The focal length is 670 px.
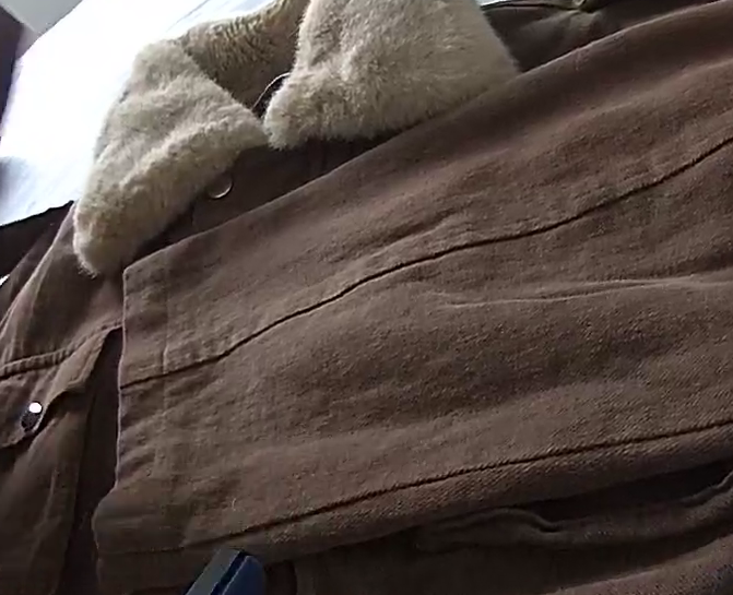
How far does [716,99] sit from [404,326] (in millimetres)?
140

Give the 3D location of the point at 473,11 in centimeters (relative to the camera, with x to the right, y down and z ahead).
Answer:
(4.8, -14.5, 31.5)

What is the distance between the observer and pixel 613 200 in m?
0.221

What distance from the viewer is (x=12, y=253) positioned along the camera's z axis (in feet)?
1.497

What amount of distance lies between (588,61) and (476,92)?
0.051 m

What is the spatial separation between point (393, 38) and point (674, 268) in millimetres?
180

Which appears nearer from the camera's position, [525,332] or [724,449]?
[724,449]

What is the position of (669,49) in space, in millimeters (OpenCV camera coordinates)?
(118, -105, 242)

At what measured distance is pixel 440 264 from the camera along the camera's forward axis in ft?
0.767

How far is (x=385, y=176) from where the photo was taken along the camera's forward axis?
0.285 m

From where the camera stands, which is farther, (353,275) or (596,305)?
(353,275)

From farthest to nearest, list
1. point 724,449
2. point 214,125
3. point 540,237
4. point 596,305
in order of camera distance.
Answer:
point 214,125, point 540,237, point 596,305, point 724,449

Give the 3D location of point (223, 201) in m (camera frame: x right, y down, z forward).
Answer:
(-0.074, -0.049, 0.339)

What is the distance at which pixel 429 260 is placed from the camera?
237mm

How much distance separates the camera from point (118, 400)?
0.896 ft

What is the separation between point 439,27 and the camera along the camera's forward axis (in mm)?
304

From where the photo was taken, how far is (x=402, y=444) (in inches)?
7.61

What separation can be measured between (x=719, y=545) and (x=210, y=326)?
20.9cm

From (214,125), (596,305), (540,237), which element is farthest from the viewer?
(214,125)

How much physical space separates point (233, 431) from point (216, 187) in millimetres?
148

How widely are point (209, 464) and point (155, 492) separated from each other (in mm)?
24

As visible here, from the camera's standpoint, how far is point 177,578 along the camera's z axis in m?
0.209
